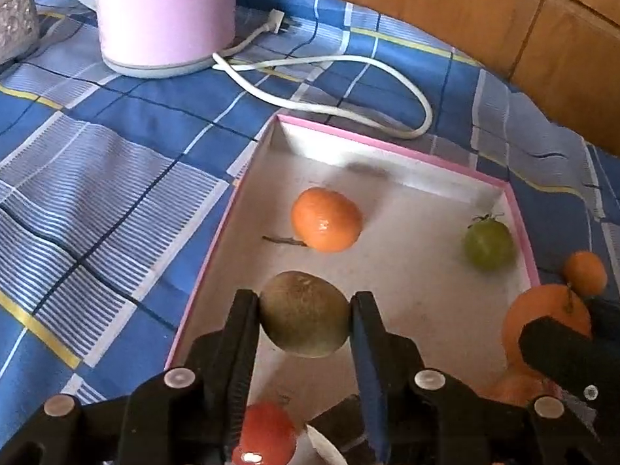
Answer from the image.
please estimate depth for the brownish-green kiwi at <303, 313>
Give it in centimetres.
11.0 centimetres
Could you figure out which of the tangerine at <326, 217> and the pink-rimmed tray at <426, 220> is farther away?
the pink-rimmed tray
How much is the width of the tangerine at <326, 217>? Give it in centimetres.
4.1 centimetres
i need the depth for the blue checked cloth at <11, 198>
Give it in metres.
0.226 metres
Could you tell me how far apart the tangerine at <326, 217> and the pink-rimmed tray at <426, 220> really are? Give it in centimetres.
9.3 centimetres
